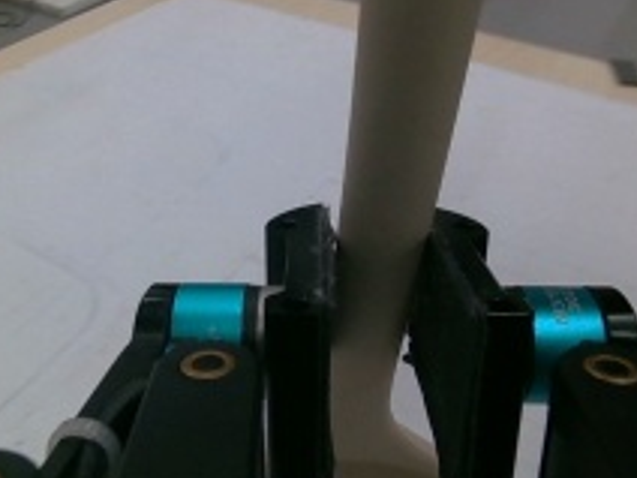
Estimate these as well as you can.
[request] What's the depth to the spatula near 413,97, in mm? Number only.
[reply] 81
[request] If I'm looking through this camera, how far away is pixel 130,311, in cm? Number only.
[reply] 29.3
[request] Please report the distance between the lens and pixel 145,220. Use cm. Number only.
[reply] 34.1
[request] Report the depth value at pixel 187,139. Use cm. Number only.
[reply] 40.4
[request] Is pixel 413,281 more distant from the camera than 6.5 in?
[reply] No
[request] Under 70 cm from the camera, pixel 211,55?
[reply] Yes
